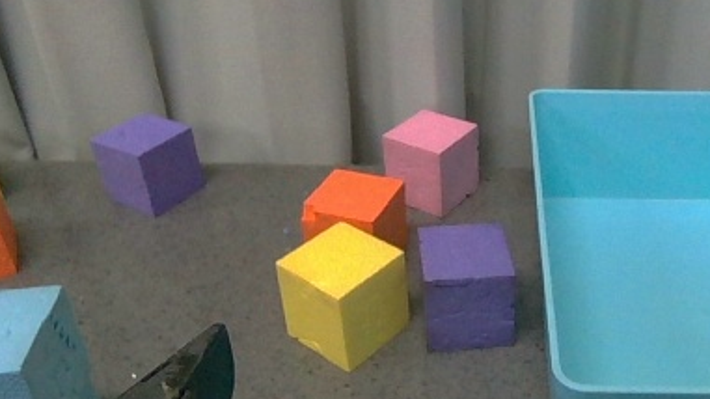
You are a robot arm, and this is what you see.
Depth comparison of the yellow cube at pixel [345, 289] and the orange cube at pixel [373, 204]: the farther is the orange cube.
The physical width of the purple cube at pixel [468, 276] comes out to two inches.
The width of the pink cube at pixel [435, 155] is three inches.
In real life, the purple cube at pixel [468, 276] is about three inches long.
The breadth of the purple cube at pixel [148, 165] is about three inches.
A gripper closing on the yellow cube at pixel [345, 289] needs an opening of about four inches.
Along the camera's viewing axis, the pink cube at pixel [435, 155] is twenty-four inches out.
